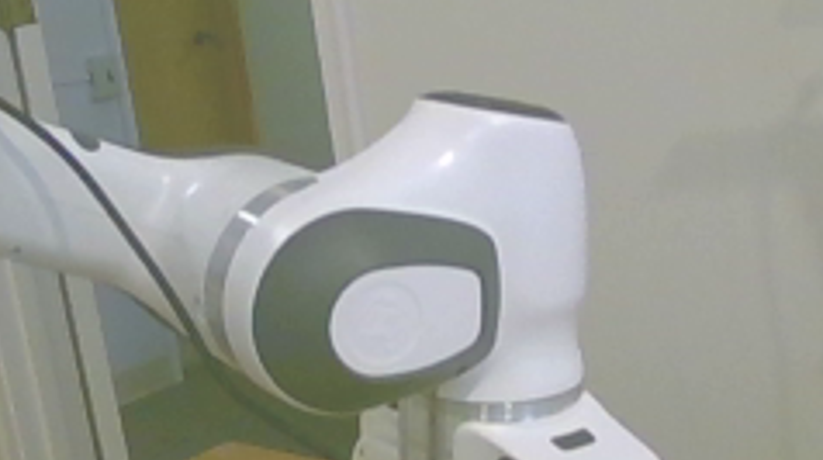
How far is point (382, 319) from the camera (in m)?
0.534
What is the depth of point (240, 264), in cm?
54.2
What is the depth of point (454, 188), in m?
0.562
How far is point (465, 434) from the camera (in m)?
0.599
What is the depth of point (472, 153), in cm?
56.6
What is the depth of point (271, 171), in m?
0.597
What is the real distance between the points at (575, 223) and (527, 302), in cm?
4.2
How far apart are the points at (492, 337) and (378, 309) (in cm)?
5.9
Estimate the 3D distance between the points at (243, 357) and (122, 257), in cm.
9.5
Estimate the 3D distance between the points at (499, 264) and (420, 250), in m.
0.045
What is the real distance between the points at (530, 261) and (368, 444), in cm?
16.8
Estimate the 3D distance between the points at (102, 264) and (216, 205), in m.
0.062
